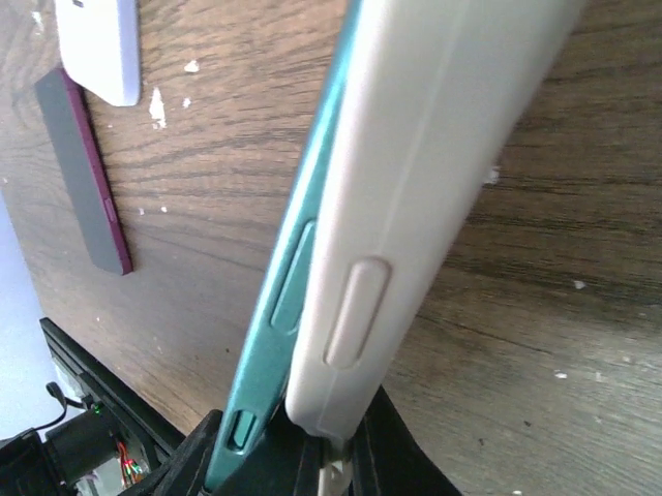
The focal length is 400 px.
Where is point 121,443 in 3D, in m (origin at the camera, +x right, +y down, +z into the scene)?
(-0.229, 0.217, 0.441)

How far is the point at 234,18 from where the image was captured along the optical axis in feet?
0.501

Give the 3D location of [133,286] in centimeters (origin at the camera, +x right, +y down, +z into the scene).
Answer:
(-15.2, 3.0, 31.2)

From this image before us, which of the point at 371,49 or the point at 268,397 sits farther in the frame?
the point at 268,397

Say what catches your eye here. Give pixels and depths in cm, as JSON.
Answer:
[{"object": "white case", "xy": [434, 186], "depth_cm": 3.9}]

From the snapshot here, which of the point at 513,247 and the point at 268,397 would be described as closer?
the point at 268,397

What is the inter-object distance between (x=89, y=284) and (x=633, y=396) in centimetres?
43.1

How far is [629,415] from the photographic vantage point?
10.0 cm

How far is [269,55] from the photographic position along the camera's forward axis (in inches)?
5.75

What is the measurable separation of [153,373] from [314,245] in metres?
0.350

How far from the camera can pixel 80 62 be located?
228mm

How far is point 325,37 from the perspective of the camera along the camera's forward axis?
128mm

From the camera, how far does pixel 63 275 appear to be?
45.8cm

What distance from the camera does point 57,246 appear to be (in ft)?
1.432

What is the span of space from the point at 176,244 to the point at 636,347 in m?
0.222

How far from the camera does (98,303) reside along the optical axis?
1.290 ft

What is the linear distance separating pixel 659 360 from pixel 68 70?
307mm

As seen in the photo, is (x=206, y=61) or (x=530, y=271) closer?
(x=530, y=271)
